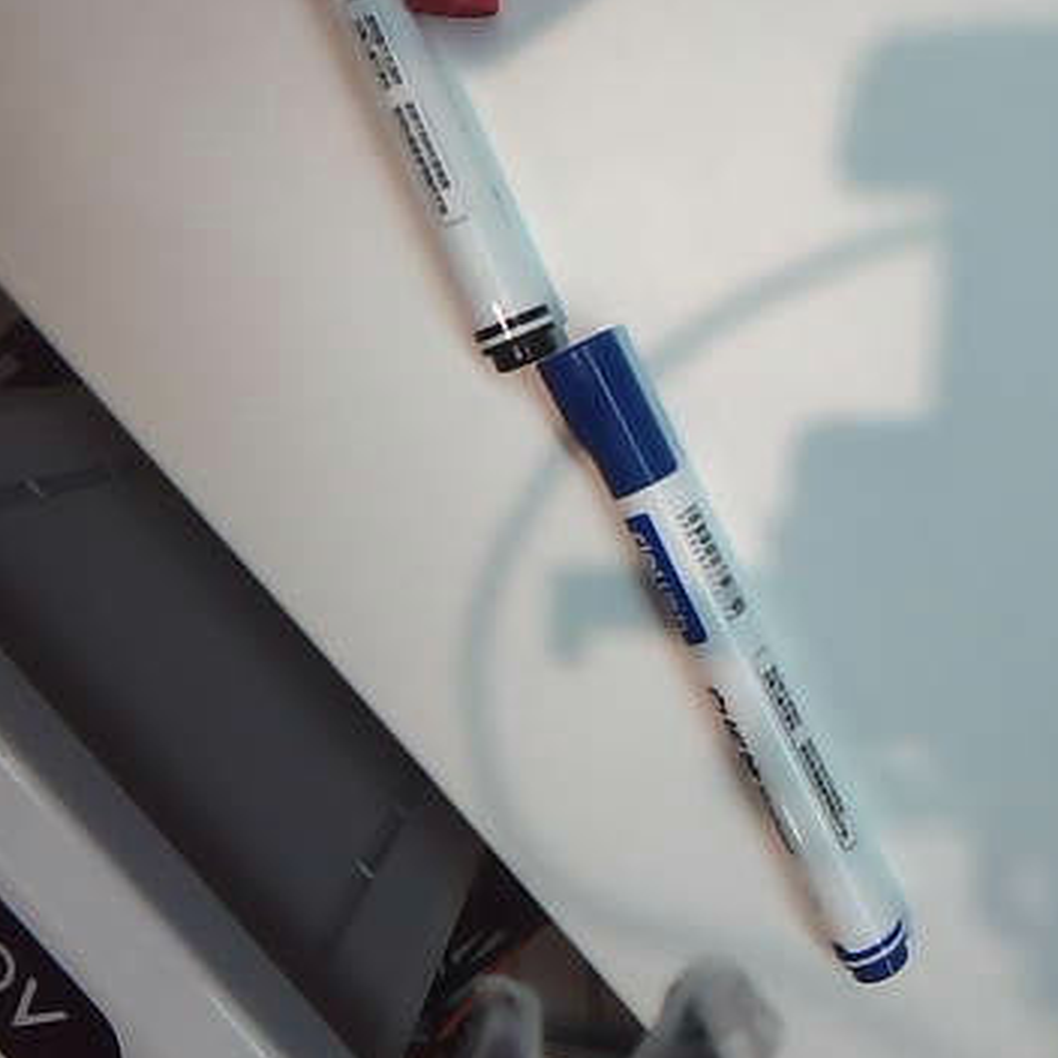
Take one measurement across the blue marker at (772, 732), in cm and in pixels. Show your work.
Physical size ≈ 14.7 cm
Opposite edges: (578, 344), (893, 973)
Apparent size = √((893 - 578)² + (973 - 344)²) = 703 px
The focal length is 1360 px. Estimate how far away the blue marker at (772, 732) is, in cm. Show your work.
Distance = focal length · physical size / apparent size = 1360 · 14.7 / 703 = 28.4 cm
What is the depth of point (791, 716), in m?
0.278
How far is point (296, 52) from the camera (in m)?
0.268
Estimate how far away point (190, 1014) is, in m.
0.323
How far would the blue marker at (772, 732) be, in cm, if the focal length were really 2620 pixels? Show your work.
Distance = focal length · physical size / apparent size = 2620 · 14.7 / 703 = 54.8 cm
